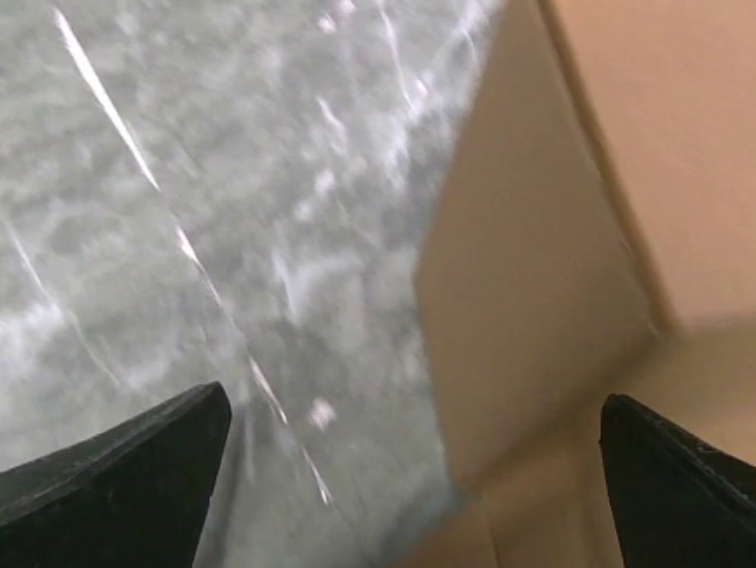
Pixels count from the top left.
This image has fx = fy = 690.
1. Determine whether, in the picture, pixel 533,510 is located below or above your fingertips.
below
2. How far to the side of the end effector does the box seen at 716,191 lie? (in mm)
41 millimeters right
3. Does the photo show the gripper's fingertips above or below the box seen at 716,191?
below
